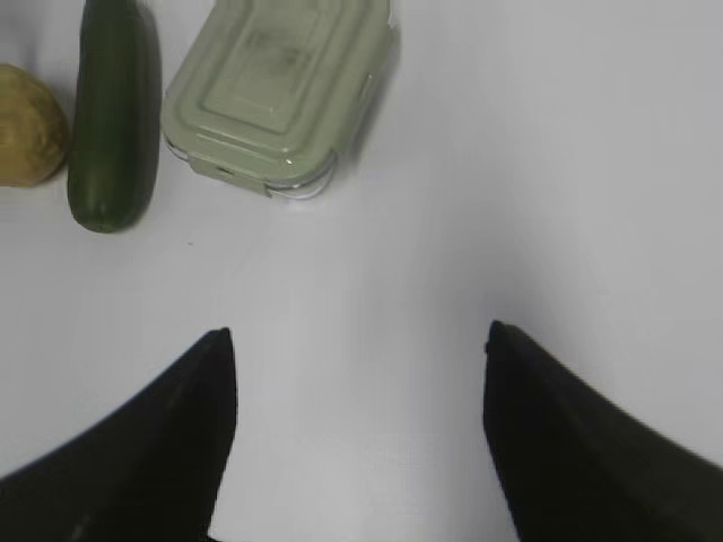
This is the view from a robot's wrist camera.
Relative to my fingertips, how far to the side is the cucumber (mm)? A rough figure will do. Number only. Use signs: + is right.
-143
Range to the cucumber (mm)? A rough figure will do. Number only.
337
